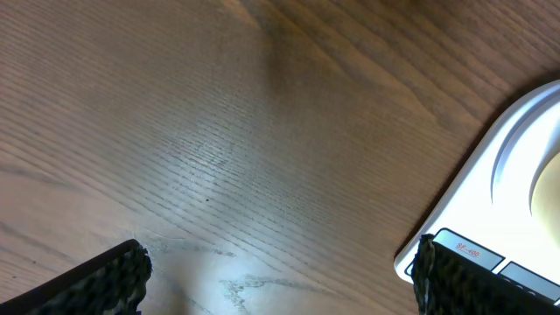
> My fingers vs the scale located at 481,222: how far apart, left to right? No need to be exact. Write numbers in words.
Sixteen centimetres to the right
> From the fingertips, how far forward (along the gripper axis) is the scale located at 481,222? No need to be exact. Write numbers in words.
Eleven centimetres
